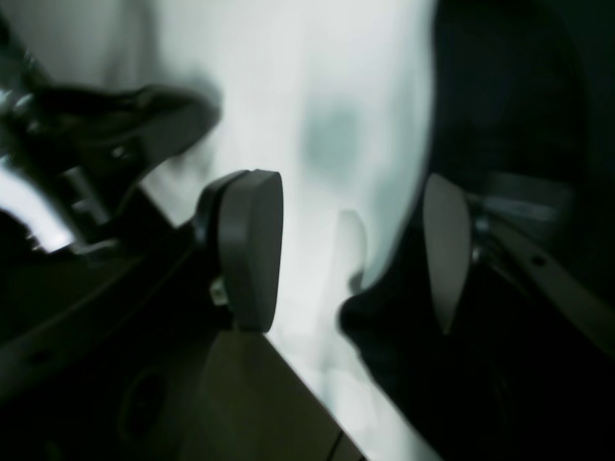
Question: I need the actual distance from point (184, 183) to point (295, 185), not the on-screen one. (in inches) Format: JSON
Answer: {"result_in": 4.1}

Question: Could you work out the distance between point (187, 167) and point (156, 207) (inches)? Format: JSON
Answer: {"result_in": 2.0}

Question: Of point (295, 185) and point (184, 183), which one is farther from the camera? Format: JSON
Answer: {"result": "point (184, 183)"}

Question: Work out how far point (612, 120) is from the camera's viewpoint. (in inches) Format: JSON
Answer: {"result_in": 5.7}

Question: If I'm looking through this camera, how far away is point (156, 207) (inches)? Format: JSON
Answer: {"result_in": 12.4}

